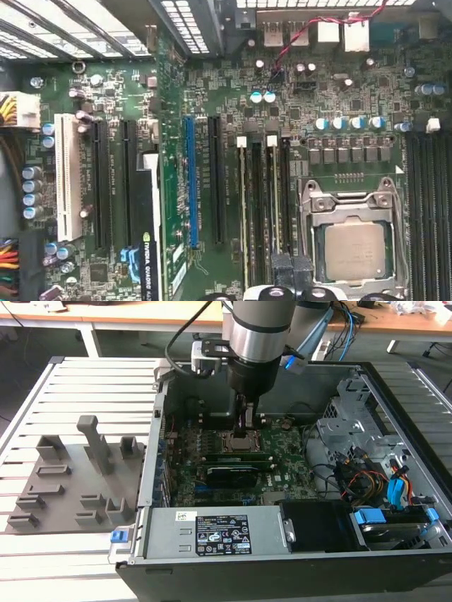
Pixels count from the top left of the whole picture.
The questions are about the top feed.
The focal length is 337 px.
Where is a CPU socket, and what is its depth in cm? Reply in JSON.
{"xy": [349, 248], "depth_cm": 23.8}
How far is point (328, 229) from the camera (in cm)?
23.8
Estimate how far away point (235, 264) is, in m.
0.24
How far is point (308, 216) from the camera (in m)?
0.24
